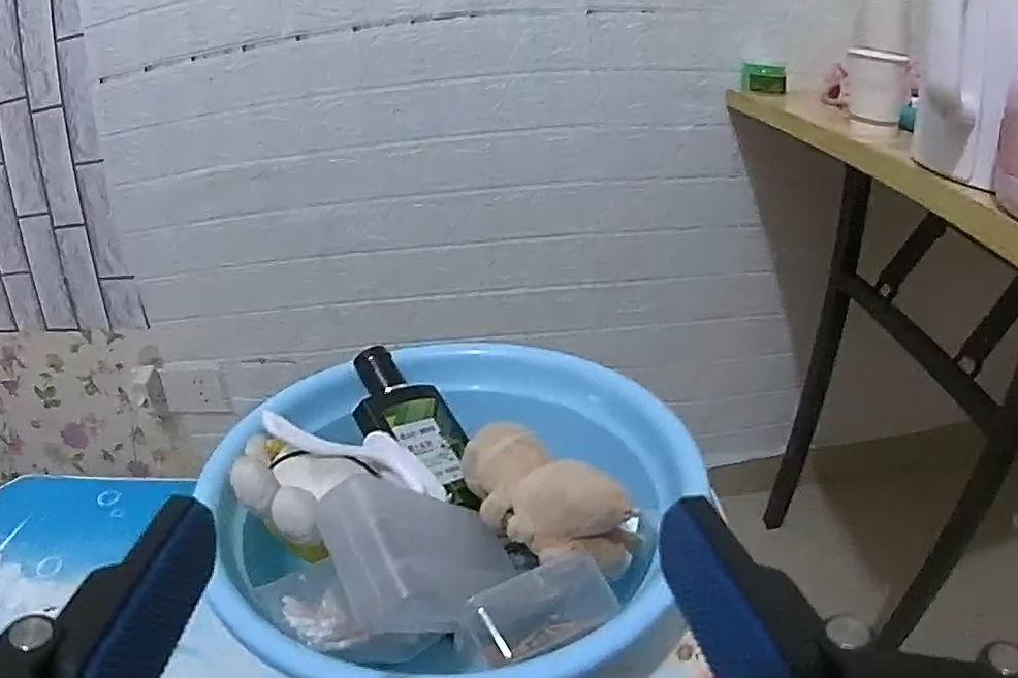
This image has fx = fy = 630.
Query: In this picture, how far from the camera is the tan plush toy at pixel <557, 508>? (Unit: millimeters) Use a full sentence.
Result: Relative to the camera, the tan plush toy at pixel <557, 508> sits at a depth of 263 millimeters.
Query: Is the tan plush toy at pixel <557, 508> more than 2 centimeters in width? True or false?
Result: True.
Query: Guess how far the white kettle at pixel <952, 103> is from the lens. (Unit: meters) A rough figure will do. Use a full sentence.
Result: The white kettle at pixel <952, 103> appears at a camera distance of 0.31 meters.
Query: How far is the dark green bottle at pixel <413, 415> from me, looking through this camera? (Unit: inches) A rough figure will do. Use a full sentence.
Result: The distance between the lens and the dark green bottle at pixel <413, 415> is 14 inches.
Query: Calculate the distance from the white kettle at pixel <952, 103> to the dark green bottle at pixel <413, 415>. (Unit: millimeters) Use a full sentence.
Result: The Euclidean distance from the white kettle at pixel <952, 103> to the dark green bottle at pixel <413, 415> measures 431 millimeters.
